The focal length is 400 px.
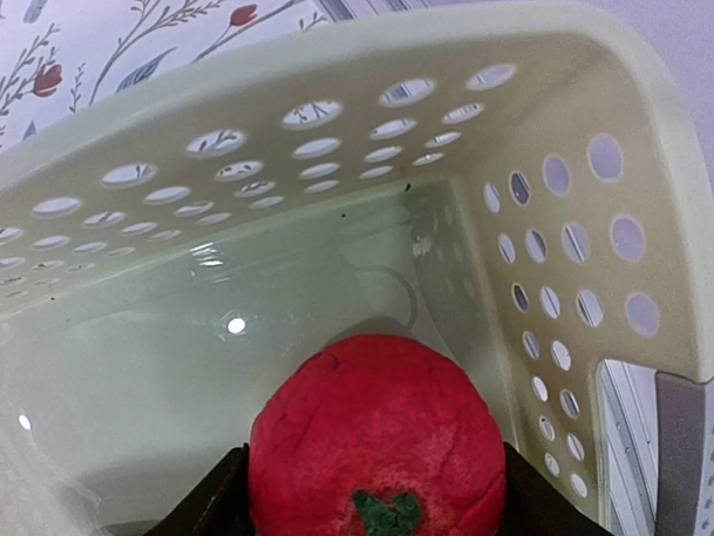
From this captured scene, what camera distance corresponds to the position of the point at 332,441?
0.211 feet

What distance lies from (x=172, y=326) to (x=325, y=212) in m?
0.061

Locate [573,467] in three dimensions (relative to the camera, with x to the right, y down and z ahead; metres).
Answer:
(0.064, 0.060, 0.097)

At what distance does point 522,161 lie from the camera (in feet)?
0.280

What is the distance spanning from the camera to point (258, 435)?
0.251 feet

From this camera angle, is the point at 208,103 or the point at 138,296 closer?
the point at 208,103

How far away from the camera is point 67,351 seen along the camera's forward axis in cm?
11.6

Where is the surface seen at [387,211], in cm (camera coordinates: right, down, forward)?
(0.9, -1.7, 12.3)

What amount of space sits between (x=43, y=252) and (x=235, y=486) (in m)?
0.068

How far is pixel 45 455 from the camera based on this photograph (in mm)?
115

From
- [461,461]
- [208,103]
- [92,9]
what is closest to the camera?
[208,103]

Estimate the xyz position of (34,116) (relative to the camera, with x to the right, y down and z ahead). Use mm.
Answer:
(-129, -60, 116)

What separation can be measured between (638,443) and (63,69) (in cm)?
29.0

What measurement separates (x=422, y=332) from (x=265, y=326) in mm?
49

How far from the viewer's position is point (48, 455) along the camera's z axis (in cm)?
11.5

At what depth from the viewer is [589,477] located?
0.290ft

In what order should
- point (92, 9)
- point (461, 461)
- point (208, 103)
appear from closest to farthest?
point (208, 103) → point (461, 461) → point (92, 9)

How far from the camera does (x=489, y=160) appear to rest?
100 mm

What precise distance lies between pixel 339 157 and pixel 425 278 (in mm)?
57

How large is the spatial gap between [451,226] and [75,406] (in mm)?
149

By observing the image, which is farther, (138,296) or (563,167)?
(138,296)

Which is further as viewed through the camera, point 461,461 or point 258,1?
point 258,1

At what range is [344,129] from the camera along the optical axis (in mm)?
65
